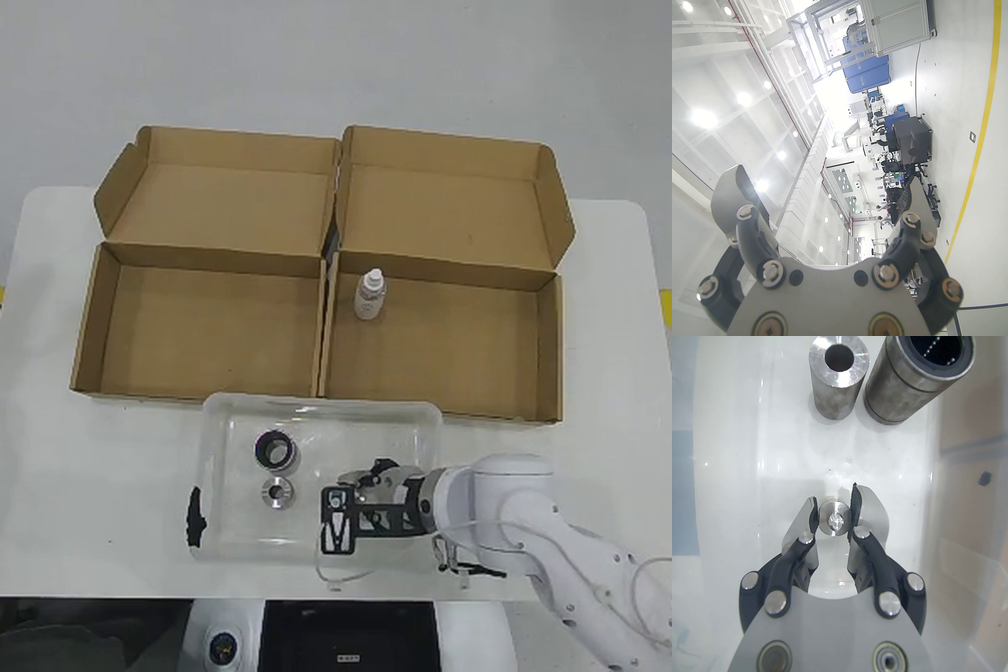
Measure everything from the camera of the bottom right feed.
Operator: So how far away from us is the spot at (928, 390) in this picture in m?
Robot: 0.083
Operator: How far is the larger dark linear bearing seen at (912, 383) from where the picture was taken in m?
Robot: 0.081
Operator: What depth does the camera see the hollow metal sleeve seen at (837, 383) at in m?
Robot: 0.089
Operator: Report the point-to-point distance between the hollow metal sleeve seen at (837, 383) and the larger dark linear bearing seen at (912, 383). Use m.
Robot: 0.045
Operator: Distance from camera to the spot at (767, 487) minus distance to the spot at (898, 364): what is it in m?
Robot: 0.066
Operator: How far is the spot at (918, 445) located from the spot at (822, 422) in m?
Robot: 0.098
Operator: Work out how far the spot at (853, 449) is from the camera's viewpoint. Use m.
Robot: 0.144
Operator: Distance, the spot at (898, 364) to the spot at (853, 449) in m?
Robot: 0.075
